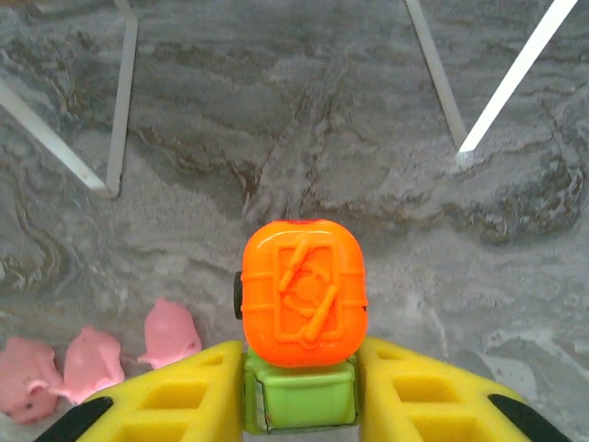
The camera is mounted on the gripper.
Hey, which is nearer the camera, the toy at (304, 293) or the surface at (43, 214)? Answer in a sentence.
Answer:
Between the toy at (304, 293) and the surface at (43, 214), the lens is nearest to the toy at (304, 293).
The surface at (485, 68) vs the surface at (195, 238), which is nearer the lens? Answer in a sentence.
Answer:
The surface at (485, 68) and the surface at (195, 238) differ in depth, and the closer of them is the surface at (195, 238).
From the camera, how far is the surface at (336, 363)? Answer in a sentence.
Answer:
Measured from the camera, the surface at (336, 363) is 0.070 meters away.
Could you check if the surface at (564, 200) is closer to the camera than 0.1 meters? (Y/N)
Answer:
N
